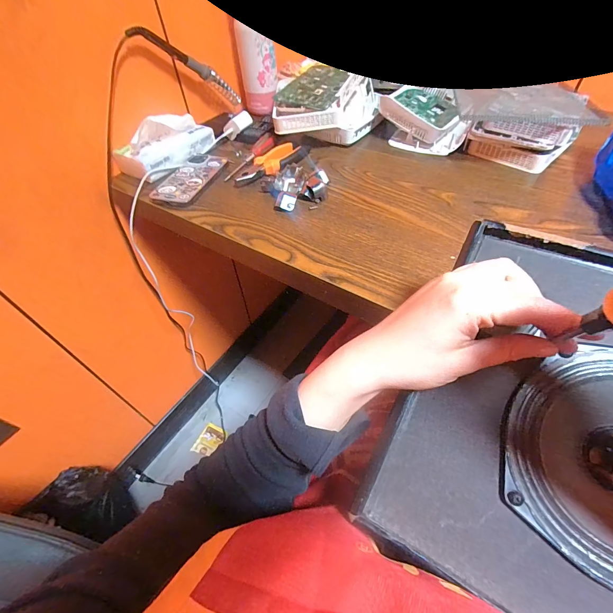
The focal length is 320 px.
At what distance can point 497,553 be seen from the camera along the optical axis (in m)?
0.183

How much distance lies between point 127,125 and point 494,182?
564 millimetres

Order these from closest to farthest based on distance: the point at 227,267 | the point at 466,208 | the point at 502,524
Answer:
the point at 502,524 → the point at 466,208 → the point at 227,267

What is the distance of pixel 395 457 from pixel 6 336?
612 millimetres

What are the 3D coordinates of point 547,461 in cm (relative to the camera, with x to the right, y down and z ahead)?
(14.7, 9.5, 19.3)

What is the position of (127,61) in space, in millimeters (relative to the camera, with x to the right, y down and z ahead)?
(-254, -348, 449)

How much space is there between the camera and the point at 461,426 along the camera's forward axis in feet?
0.684

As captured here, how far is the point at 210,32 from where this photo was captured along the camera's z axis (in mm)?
547

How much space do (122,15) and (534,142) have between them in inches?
23.90

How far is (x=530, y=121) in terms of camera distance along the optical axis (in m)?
0.449

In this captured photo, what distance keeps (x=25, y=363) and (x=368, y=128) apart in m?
0.747

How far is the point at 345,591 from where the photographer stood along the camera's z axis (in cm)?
14.9

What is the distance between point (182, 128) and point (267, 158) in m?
0.142

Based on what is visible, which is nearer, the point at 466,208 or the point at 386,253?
the point at 386,253

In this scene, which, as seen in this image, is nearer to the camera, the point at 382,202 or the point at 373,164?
the point at 382,202

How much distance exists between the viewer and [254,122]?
1.949 feet

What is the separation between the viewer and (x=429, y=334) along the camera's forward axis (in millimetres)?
180

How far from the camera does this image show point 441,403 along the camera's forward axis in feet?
0.706

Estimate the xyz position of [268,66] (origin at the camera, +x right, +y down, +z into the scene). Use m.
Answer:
(-0.071, -0.445, 0.588)

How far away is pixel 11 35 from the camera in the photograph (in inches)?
13.81

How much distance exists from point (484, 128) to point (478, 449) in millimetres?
486

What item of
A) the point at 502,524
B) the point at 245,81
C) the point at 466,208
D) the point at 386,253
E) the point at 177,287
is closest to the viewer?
the point at 502,524

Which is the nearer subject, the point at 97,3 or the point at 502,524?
the point at 502,524
